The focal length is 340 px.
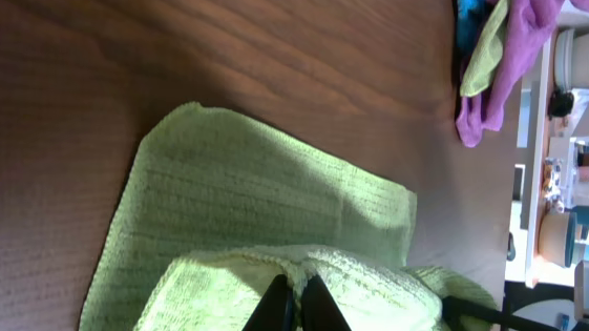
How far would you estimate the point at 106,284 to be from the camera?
0.477ft

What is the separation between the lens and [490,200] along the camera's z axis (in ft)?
2.09

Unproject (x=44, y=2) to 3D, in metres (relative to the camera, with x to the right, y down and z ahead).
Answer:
(-0.091, -0.060, 0.124)

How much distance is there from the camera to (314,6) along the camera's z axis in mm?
232

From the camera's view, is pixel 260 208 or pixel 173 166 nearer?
pixel 173 166

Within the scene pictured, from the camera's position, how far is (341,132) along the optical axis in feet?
0.88

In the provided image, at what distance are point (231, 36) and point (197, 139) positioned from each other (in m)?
0.06

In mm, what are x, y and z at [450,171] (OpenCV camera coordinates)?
(211, 9, 457)

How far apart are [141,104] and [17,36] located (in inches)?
1.88

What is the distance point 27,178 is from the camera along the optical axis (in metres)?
0.12

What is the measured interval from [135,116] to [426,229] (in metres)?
0.36

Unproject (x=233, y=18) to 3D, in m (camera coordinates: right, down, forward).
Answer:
(-0.033, -0.080, 0.185)

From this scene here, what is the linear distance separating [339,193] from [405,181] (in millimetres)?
129

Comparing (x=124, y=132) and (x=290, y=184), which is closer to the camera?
(x=124, y=132)

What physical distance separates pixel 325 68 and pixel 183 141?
12.6cm

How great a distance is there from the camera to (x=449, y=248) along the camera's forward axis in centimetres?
48.5

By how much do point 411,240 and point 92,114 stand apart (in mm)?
332

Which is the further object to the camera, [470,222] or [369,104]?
[470,222]

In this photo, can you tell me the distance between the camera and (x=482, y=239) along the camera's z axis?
61.7cm

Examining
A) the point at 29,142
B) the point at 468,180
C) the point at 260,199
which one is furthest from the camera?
the point at 468,180

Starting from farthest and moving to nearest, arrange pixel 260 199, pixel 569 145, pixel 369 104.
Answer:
pixel 569 145 > pixel 369 104 > pixel 260 199

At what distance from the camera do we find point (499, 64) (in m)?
0.41

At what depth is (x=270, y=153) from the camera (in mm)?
207
